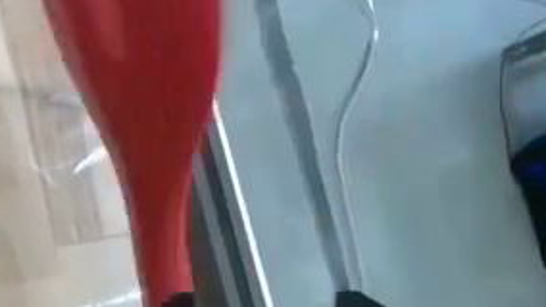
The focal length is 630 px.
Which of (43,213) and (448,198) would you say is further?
(448,198)

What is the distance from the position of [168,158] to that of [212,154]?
0.151 metres

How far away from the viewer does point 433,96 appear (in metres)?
2.126

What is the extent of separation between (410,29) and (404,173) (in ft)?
1.761

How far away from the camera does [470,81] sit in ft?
7.617

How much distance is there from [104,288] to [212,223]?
5.3 cm

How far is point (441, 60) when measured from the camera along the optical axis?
7.303 ft

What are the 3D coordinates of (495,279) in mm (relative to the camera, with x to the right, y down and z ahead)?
(713, 409, 2043)

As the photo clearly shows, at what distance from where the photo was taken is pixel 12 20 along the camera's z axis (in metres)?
0.226

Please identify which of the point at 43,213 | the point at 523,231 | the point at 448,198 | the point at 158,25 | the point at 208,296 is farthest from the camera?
the point at 523,231

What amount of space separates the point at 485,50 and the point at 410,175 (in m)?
0.842

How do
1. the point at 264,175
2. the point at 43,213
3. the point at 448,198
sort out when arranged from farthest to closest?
the point at 448,198
the point at 264,175
the point at 43,213

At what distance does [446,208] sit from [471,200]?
0.505ft

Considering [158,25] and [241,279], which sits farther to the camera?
[241,279]

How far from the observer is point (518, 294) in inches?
82.89

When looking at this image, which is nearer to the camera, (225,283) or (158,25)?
(158,25)

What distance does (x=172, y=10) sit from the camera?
4.04 inches

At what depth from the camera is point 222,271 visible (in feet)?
0.802

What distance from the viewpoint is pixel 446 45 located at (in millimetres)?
2289

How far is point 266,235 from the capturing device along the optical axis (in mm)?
291

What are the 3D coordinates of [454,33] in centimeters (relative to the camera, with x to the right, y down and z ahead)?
(64.5, -42.4, 236.2)

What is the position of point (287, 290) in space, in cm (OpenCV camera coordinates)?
(0.6, 6.4, 28.5)

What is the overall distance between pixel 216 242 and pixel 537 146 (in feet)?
7.361
